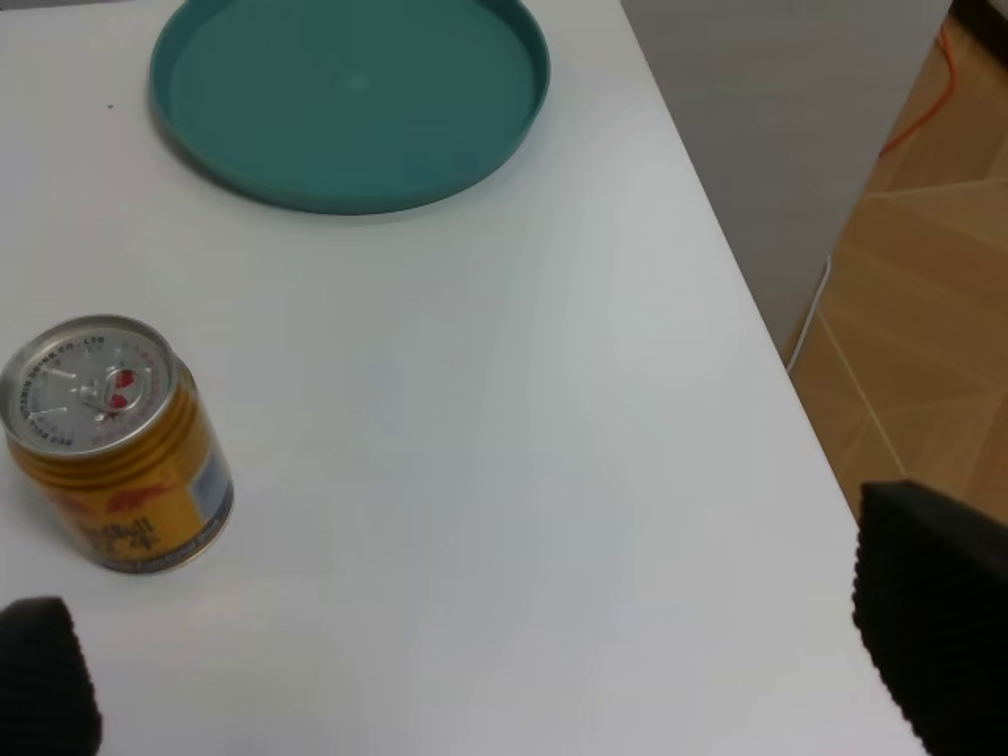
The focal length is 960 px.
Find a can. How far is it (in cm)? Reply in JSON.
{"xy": [118, 449], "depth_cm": 31.3}
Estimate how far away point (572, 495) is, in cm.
40.0
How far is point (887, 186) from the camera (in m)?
1.658
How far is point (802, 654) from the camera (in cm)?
36.5
